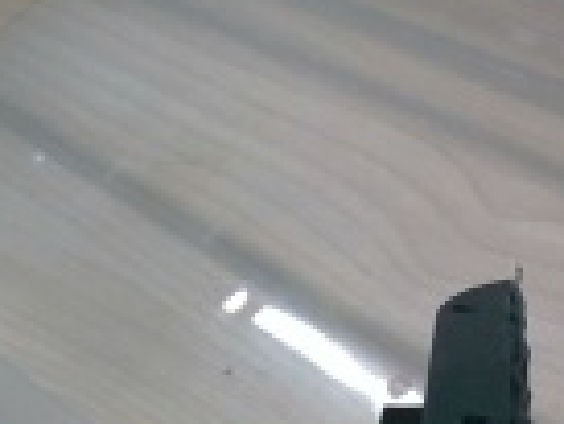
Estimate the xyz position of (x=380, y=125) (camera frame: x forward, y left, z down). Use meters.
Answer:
(0.283, -0.031, -0.027)

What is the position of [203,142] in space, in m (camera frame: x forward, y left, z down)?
(0.307, 0.023, -0.022)

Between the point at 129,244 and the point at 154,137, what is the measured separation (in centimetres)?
4.4

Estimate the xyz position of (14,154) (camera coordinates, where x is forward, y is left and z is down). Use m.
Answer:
(0.336, 0.086, -0.018)

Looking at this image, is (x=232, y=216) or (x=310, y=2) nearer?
(x=232, y=216)

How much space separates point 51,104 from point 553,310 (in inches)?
7.92

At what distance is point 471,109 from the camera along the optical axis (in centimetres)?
27.5

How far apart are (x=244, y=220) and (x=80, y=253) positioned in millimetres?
53

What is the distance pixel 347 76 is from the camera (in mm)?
302

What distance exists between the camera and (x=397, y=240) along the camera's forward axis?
254mm

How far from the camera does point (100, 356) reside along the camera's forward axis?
10.54 inches

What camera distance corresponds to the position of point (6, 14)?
391 millimetres

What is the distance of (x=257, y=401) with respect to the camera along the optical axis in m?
0.239

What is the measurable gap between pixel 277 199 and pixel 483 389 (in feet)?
0.662

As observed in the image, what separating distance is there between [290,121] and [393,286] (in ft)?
0.254

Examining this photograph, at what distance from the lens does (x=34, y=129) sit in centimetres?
34.0

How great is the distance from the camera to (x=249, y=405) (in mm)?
239

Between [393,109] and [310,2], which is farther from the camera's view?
[310,2]

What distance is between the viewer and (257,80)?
1.039 feet

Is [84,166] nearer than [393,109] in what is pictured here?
No

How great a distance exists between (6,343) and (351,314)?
10.5cm
